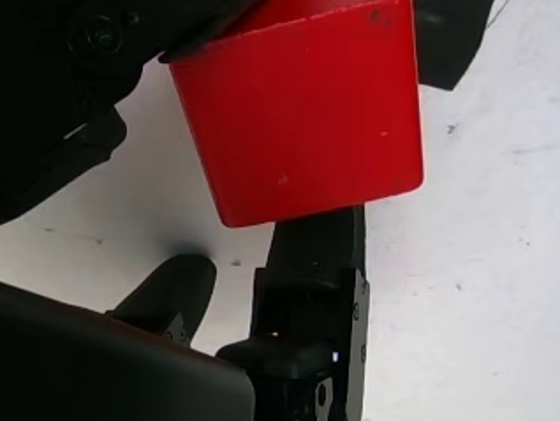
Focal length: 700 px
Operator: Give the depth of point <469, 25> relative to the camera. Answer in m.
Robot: Somewhere near 0.19 m.
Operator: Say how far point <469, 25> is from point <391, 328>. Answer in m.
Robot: roughly 0.13 m
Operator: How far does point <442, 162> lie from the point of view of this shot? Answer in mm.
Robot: Depth: 222 mm.
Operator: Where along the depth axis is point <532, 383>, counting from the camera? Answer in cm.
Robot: Maybe 32 cm.
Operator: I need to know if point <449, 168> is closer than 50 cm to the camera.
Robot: yes
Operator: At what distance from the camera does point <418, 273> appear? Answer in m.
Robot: It's roughly 0.26 m from the lens.
